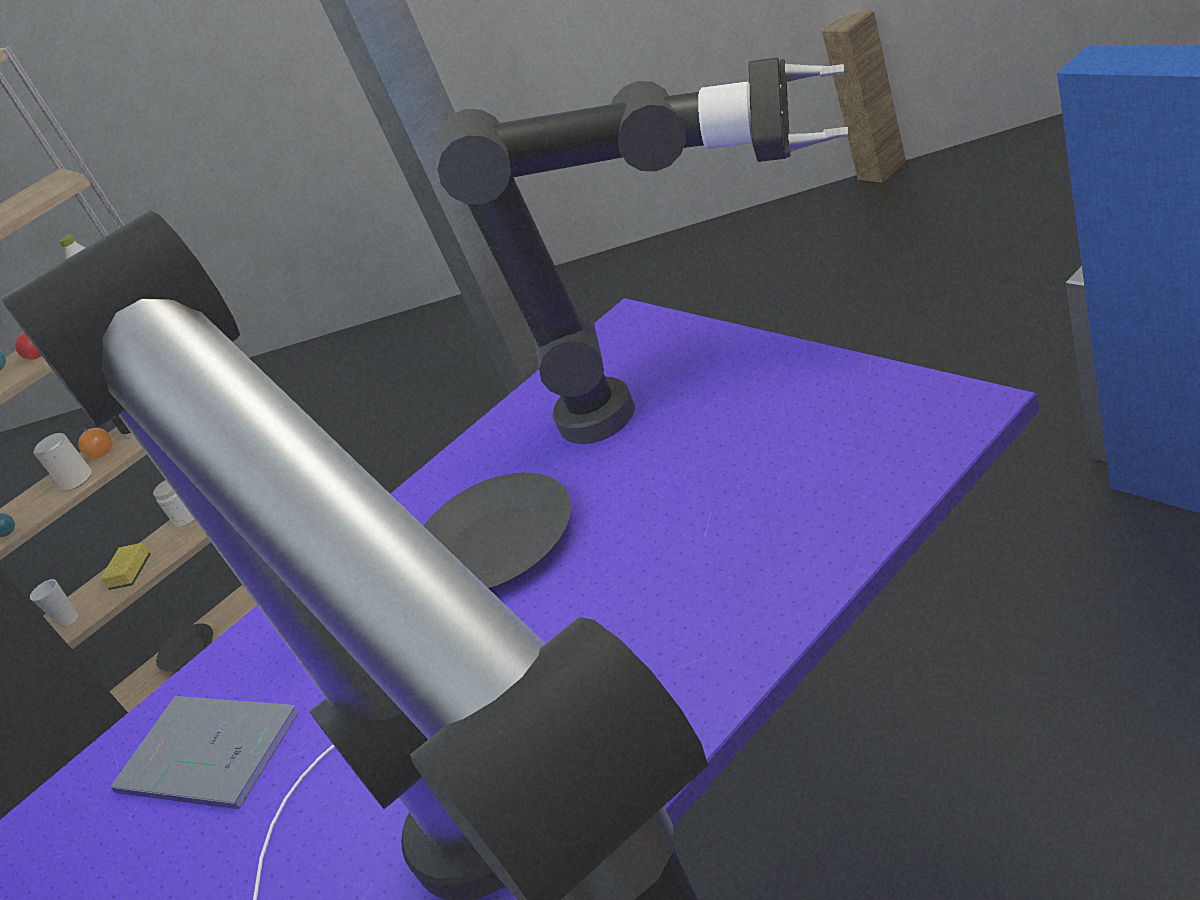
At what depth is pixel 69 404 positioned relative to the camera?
14.472ft

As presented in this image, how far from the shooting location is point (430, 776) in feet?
1.94

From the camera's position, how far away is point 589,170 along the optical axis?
3.78 metres

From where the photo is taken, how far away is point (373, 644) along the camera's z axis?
0.66 metres

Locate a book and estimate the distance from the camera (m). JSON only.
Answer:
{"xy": [206, 751], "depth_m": 1.378}

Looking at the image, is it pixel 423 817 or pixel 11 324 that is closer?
pixel 423 817

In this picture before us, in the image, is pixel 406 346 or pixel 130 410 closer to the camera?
pixel 130 410

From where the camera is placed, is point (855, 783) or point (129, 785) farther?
point (855, 783)

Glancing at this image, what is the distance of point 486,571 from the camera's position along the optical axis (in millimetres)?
1469

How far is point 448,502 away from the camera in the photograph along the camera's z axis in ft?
5.17

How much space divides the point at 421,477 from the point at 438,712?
107.5 centimetres

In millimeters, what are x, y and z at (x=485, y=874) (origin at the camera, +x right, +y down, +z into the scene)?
(-103, 383, 1088)

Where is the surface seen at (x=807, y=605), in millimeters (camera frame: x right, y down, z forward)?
(215, 161, 1250)

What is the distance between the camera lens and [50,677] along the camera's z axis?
252.9cm

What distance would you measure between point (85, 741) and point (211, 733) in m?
1.42

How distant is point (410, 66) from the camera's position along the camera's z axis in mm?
2528

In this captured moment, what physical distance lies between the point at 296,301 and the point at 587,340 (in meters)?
2.79

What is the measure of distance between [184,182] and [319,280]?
1.705 ft
